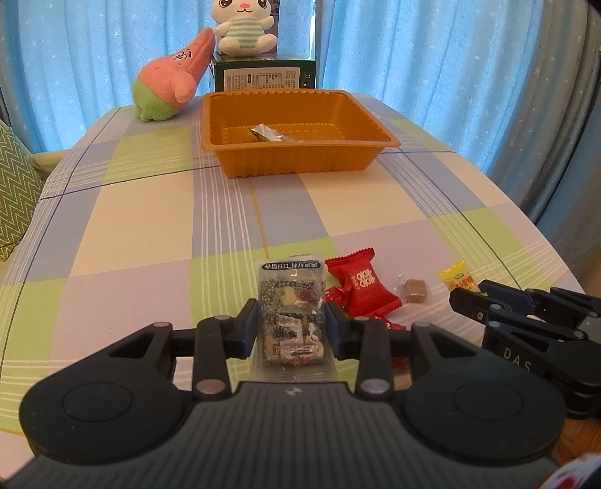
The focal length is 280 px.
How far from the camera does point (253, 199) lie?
349mm

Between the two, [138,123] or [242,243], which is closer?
[242,243]

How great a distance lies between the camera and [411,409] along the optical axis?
49 mm

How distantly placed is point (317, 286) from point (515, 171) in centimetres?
135.7

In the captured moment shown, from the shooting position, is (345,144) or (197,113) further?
(197,113)

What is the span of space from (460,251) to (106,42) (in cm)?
114.0

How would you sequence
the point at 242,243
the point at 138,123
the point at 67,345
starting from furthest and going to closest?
1. the point at 138,123
2. the point at 242,243
3. the point at 67,345

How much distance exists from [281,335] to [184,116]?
1.860ft

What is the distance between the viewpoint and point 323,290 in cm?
15.3

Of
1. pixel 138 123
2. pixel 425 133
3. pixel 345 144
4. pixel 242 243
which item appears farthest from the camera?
pixel 425 133

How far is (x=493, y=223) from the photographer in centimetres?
35.4

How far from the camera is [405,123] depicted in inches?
24.26

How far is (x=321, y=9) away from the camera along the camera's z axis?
59.7 cm

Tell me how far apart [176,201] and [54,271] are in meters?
0.183

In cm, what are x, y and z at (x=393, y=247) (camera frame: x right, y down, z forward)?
(11.5, 1.1, 30.5)

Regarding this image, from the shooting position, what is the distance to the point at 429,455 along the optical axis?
36 mm

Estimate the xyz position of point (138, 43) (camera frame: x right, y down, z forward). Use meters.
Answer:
(-0.498, -0.623, 0.635)

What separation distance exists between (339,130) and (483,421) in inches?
20.83

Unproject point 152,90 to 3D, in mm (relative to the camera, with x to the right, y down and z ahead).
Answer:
(-292, -307, 473)

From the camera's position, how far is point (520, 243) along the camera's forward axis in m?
0.325

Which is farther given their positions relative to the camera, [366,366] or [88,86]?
[88,86]

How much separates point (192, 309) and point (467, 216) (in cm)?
38.6

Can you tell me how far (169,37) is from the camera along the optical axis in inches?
26.47
